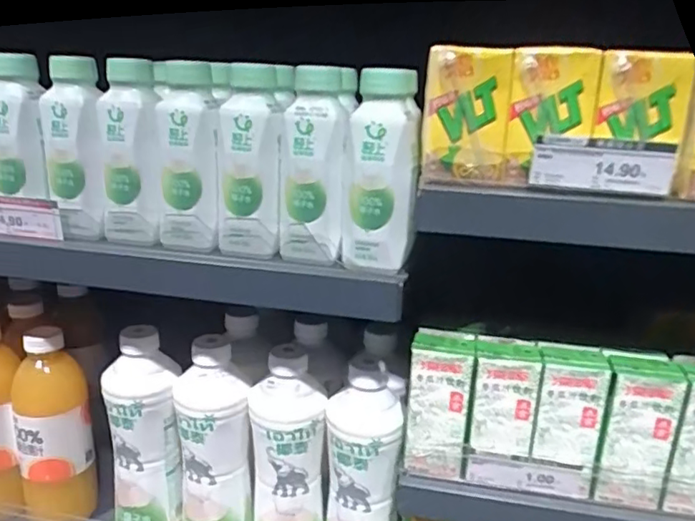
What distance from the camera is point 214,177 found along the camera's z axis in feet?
1.729

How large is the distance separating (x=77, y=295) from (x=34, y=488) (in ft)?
0.822

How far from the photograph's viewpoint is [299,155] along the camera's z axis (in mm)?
496

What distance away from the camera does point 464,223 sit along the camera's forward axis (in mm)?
477

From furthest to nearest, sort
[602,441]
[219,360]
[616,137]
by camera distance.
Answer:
[219,360] > [602,441] > [616,137]

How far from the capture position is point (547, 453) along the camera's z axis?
0.524 metres

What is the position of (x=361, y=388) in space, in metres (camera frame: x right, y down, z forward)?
(0.013, 0.126, 0.571)

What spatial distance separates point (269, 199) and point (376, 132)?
11.3 centimetres

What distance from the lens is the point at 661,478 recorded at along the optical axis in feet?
1.682

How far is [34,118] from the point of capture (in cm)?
54.2

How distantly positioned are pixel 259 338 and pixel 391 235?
258 millimetres

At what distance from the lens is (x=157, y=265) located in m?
0.520

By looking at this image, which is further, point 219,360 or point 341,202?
point 219,360

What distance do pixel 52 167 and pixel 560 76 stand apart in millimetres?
457

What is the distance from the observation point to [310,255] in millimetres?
511

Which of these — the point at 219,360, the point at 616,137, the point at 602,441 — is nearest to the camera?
the point at 616,137

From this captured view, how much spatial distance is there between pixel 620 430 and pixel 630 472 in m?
0.042

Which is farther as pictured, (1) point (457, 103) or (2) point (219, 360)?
(2) point (219, 360)

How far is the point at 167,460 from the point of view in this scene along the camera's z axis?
2.106ft

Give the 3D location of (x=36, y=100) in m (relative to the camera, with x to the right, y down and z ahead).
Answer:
(-0.293, -0.151, 0.544)

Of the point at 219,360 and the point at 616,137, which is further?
the point at 219,360

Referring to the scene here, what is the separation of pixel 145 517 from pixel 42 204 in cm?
36.2

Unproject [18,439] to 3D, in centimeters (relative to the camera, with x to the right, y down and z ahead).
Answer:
(-37.0, 20.1, 64.9)
